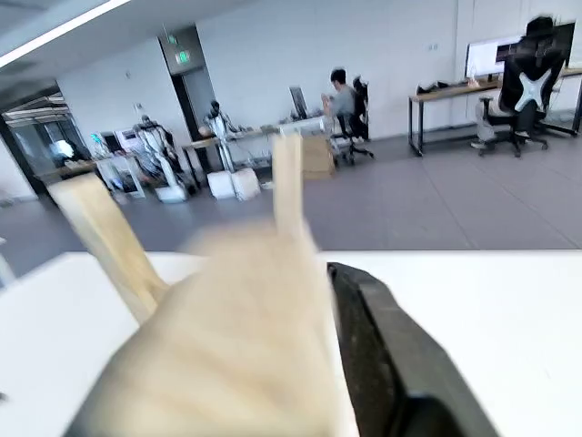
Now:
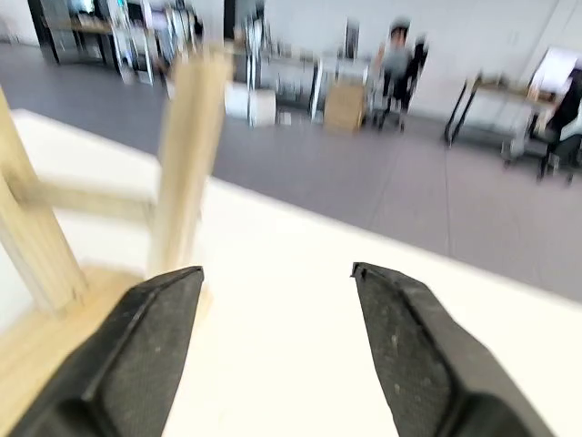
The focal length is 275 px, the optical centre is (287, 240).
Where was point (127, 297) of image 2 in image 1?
on the gripper
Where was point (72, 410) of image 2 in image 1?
on the gripper
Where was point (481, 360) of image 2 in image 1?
on the gripper
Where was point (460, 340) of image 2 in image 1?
on the gripper
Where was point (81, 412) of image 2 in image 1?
on the gripper
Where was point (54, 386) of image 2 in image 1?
on the gripper
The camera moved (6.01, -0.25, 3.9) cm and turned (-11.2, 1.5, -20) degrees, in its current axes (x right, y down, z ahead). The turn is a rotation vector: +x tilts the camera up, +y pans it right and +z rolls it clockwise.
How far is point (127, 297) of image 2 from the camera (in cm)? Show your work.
In image 1: it moves with the camera, so can't triangulate
Depth by eye ≈ 7.0 cm
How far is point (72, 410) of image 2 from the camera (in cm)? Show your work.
In image 1: it moves with the camera, so can't triangulate
Depth by eye ≈ 4.8 cm
